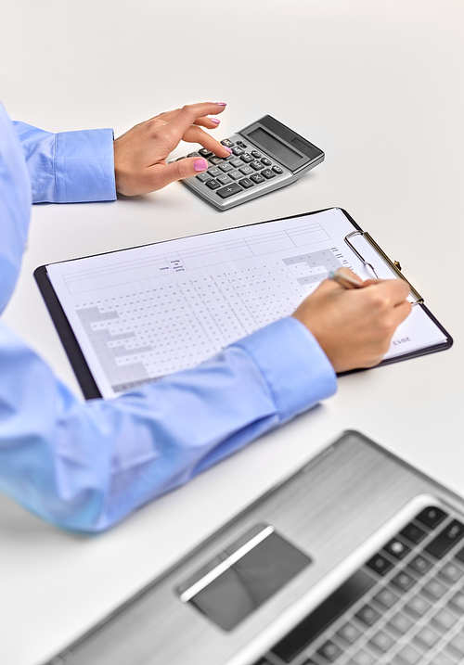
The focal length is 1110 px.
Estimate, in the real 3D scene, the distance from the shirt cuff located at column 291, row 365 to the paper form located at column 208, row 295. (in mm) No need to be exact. 134
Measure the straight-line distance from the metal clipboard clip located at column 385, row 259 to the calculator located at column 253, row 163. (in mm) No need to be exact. 186
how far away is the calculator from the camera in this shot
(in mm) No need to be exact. 1081
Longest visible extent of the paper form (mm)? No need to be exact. 271
